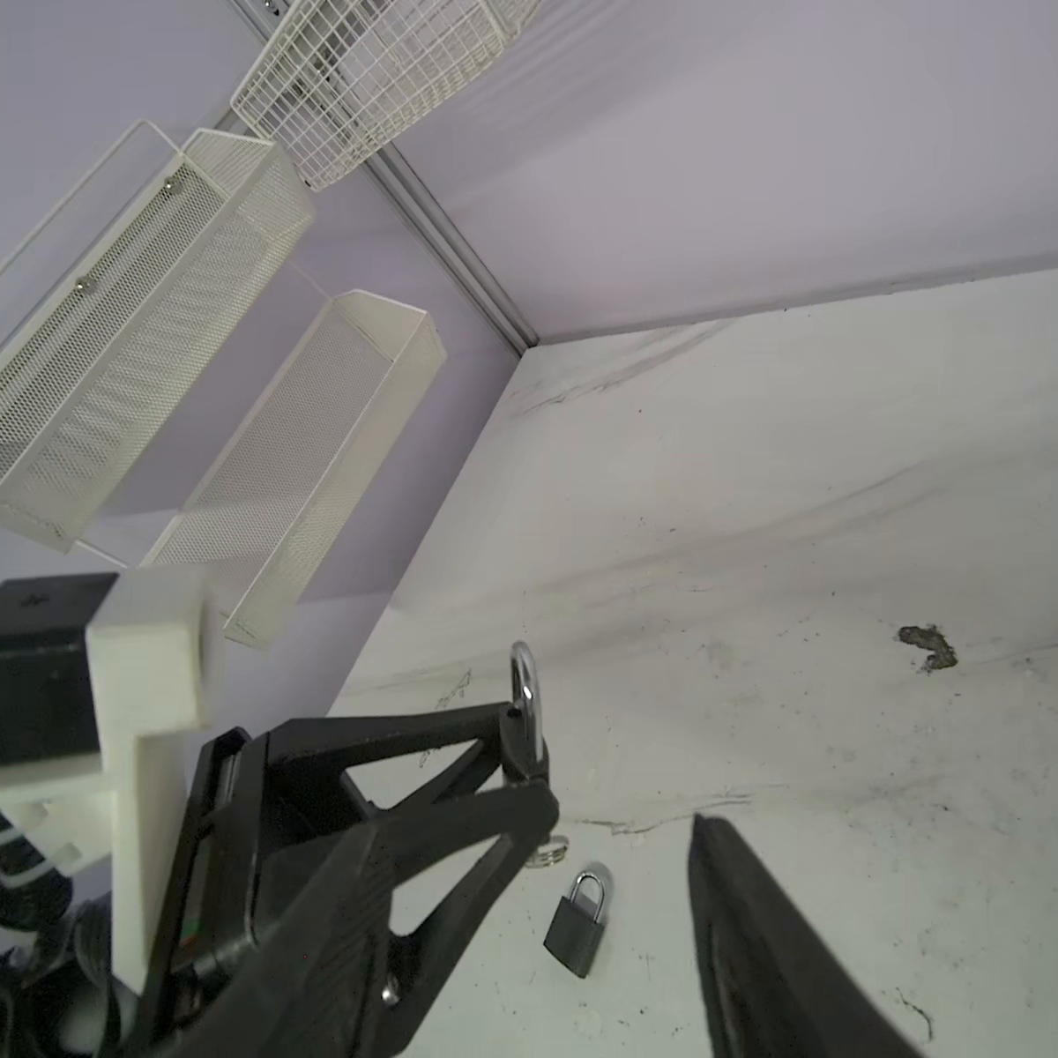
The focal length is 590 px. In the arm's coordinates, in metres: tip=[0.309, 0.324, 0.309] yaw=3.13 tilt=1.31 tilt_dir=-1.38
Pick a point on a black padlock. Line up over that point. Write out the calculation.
Black padlock: at (581, 920)
Going straight down, the gripper lands at: (922, 1028)
Gap right in the image ≈ -0.165 m
Gap up in the image ≈ 0.058 m
Image right, in the arm's axes = (cos(yaw), sin(yaw)) = (cos(3.13), sin(3.13)) = (-1.000, 0.012)
Image up, in the arm's axes = (-sin(yaw), cos(yaw)) = (-0.012, -1.000)
Move = gap right × image right + gap up × image up = -0.165 × (-1.000, 0.012) + 0.058 × (-0.012, -1.000) = (0.164, -0.060) m
New position = tip + move = (0.309, 0.324) + (0.164, -0.060) = (0.473, 0.264) m
Length of the move = √(0.164² + (-0.060)²) = 0.175 m
Lined up already (within 0.02 m)? 0.175 ≥ 0.02, so no
